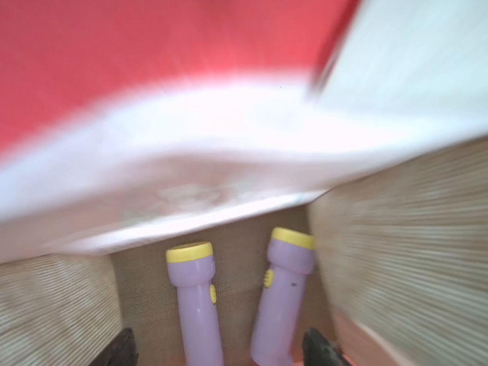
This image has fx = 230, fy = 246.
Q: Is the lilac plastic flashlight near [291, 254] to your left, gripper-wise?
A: no
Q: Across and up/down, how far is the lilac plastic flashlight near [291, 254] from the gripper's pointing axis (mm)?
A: right by 68 mm, down by 45 mm
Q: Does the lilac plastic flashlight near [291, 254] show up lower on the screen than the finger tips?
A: no
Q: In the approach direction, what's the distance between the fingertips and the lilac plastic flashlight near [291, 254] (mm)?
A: 109 mm
